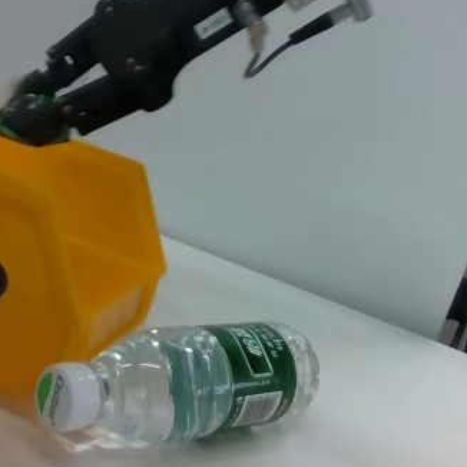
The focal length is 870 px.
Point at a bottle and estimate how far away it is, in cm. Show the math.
Pixel: (169, 383)
Opposite edges: (172, 328), (182, 438)
Size in the image = √((182 - 172)² + (438 - 328)²) = 110 px
Physical size ≈ 5.7 cm
Depth = focal length × physical size / size in the image = 870 × 5.7 / 110 = 45.1 cm
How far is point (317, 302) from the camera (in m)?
0.799
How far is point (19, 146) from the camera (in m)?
0.566
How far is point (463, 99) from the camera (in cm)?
77.4
